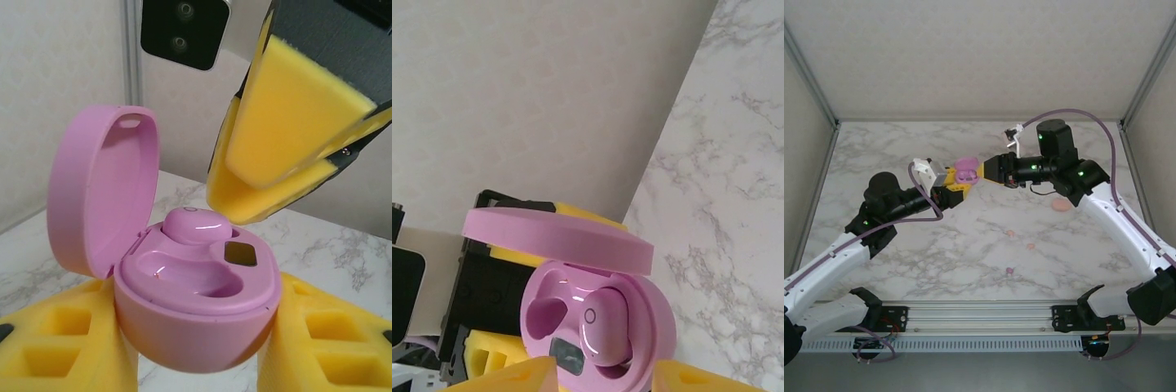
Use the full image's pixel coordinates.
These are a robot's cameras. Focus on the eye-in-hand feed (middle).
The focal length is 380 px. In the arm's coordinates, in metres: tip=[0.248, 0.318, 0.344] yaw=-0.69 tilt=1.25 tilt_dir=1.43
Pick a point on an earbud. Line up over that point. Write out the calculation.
Earbud: at (605, 328)
Going straight down, the gripper lands at: (633, 376)
Gap right in the picture ≈ 0.000 m
Gap up in the picture ≈ 0.011 m
Picture right, in the arm's axes = (cos(yaw), sin(yaw)) = (cos(-0.69), sin(-0.69)) = (0.771, -0.637)
Picture up, in the arm's axes = (-sin(yaw), cos(yaw)) = (0.637, 0.771)
Move = gap right × picture right + gap up × picture up = 0.000 × (0.771, -0.637) + 0.011 × (0.637, 0.771) = (0.007, 0.008) m
Target = tip + move = (0.248, 0.318) + (0.007, 0.008) = (0.255, 0.326) m
Distance to move = √(0.007² + 0.008²) = 0.011 m
Lined up already (within 0.02 m)? 0.011 < 0.02, so yes
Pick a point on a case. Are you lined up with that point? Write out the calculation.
Case: at (655, 333)
Going straight down, the gripper lands at: (633, 376)
Gap right in the picture ≈ 0.009 m
Gap up in the picture ≈ 0.010 m
Picture right, in the arm's axes = (cos(yaw), sin(yaw)) = (cos(-0.69), sin(-0.69)) = (0.771, -0.637)
Picture up, in the arm's axes = (-sin(yaw), cos(yaw)) = (0.637, 0.771)
Move = gap right × picture right + gap up × picture up = 0.009 × (0.771, -0.637) + 0.010 × (0.637, 0.771) = (0.013, 0.002) m
Target = tip + move = (0.248, 0.318) + (0.013, 0.002) = (0.261, 0.320) m
Distance to move = √(0.013² + 0.002²) = 0.013 m
Lined up (within 0.02 m)? 0.013 < 0.02, so yes
